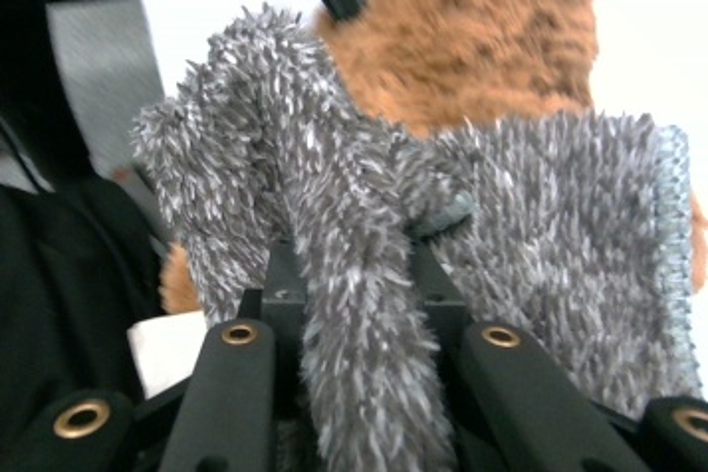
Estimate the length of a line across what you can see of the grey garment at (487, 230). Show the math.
Real size ~ 13.1 cm
Opposite edges: (185, 247), (688, 219)
Apparent size = sqrt((688 - 185)**2 + (247 - 219)**2) = 504 px
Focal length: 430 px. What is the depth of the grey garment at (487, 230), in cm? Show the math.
Distance = focal length * real size / apparent size = 430 * 13.1 / 504 = 11.2 cm
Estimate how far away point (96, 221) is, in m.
0.343
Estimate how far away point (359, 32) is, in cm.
18.0
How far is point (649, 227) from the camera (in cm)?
11.1
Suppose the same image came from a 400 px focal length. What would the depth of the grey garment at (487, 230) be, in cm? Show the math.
Distance = focal length * real size / apparent size = 400 * 13.1 / 504 = 10.4 cm
